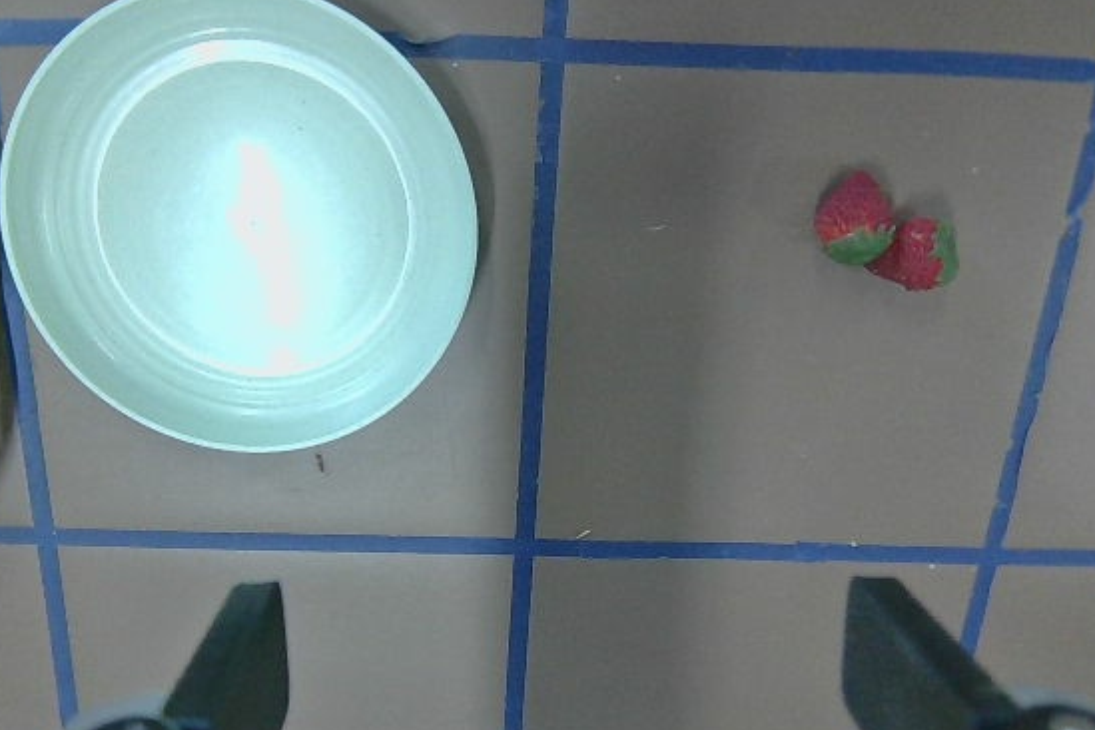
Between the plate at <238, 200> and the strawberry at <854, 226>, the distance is 26.1cm.
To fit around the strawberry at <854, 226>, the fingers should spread 3.3cm.
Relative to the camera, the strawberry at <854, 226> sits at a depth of 38.8cm.
